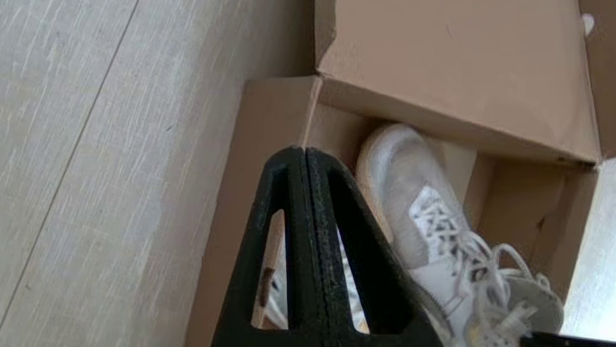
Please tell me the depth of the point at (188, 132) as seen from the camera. 0.467 m
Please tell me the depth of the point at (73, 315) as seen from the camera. 0.437 m
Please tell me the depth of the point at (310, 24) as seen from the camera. 0.512 m
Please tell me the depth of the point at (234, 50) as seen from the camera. 0.479 m
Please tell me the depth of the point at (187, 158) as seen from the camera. 0.469 m
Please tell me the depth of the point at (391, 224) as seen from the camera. 0.487 m
